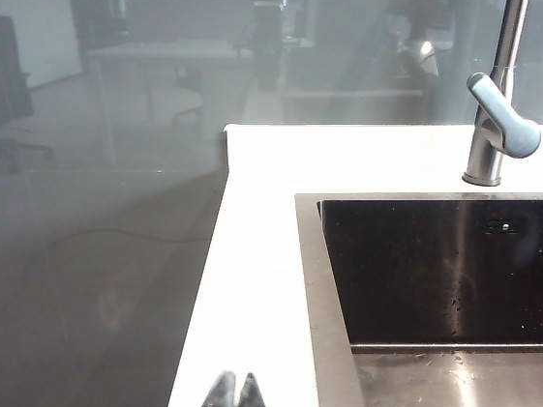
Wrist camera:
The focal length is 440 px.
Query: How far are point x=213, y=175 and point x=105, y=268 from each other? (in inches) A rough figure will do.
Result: 9 inches
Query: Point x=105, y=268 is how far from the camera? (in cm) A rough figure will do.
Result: 70 centimetres
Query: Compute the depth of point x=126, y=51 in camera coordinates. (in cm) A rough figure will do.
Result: 58 centimetres
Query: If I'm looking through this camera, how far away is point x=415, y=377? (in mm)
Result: 524 millimetres
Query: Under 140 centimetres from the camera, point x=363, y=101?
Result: yes
